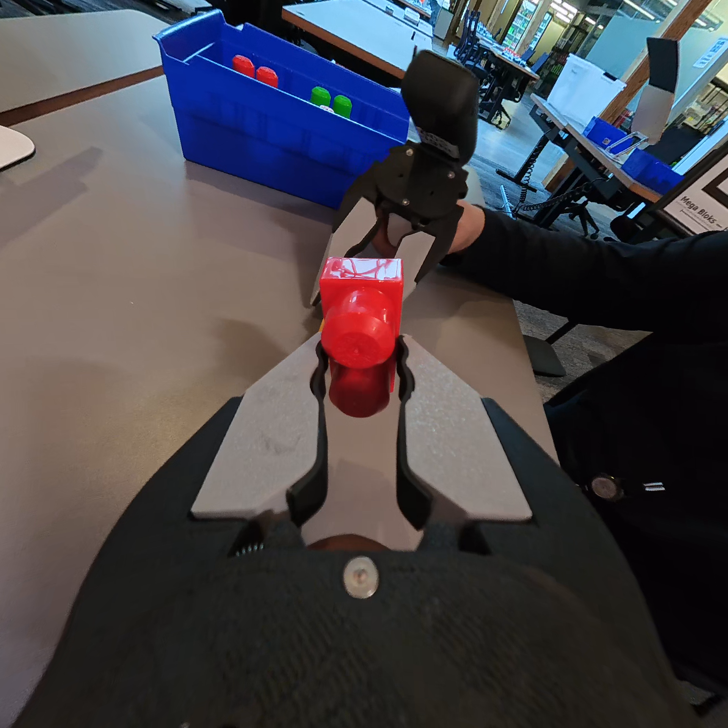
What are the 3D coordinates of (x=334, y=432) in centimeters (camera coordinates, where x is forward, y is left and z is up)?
(22.5, 2.2, -5.1)

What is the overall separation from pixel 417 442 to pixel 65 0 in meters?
4.146

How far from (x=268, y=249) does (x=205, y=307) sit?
0.342 feet

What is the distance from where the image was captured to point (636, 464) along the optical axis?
335 millimetres

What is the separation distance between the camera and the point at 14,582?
0.439 feet

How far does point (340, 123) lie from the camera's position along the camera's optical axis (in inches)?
12.60

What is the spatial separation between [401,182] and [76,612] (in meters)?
0.294

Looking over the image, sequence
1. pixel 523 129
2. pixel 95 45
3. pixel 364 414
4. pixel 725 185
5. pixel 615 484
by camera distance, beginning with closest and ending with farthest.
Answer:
pixel 364 414
pixel 615 484
pixel 95 45
pixel 725 185
pixel 523 129

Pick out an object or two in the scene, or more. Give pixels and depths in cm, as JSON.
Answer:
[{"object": "red two-stud block", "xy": [360, 291], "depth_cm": 11.1}, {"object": "blue bin", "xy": [275, 138], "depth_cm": 33.5}]

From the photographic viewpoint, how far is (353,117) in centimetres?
47.7

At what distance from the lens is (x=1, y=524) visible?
14.3cm

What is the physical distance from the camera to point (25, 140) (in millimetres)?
285

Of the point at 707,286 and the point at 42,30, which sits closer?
the point at 707,286

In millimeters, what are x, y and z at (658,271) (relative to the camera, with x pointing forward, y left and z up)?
(368, -354, 111)

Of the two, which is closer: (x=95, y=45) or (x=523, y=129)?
(x=95, y=45)

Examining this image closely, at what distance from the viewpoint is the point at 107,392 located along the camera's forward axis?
7.46 inches

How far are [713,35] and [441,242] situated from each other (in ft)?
20.639

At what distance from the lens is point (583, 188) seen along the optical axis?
6.922ft
